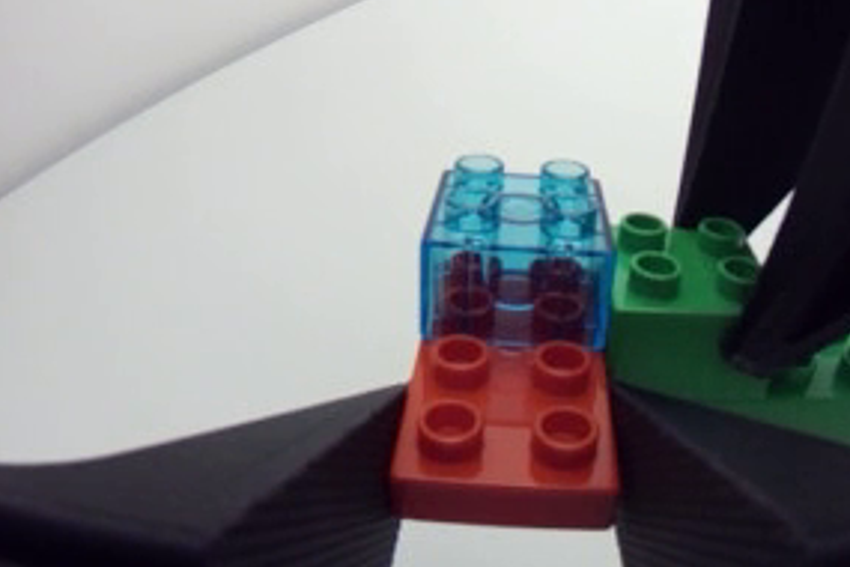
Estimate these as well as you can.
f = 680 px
Input: What's the minimum gripper opening that fits around the translucent blue brick at <517, 240>? No need to be exact.
Output: Roughly 3 cm.
Input: how far the small green brick at <684, 267> from the translucent blue brick at <517, 240>
No need to be exact.
Output: 3 cm
